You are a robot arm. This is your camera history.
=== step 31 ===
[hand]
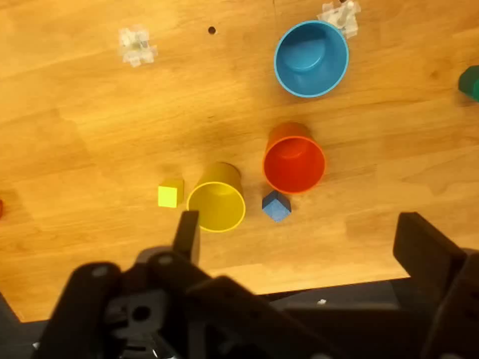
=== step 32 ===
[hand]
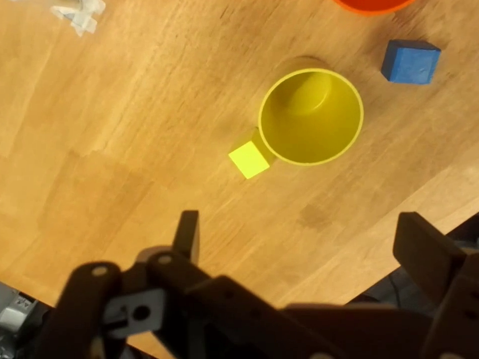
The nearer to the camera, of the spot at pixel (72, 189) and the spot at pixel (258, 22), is the spot at pixel (258, 22).
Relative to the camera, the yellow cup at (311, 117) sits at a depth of 13.6 inches.
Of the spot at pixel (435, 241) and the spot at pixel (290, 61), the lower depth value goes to the spot at pixel (435, 241).
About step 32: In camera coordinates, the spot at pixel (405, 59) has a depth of 11.9 inches.
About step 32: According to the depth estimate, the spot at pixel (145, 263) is 4.5 inches from the camera.
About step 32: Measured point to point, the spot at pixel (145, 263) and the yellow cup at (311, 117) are 10.4 inches apart.
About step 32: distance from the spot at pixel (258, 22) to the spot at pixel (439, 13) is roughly 5.9 inches
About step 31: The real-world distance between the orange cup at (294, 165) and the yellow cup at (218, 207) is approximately 4.9 inches.
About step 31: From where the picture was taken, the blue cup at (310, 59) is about 18.3 inches away.
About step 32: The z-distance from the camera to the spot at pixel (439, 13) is 12.2 inches.
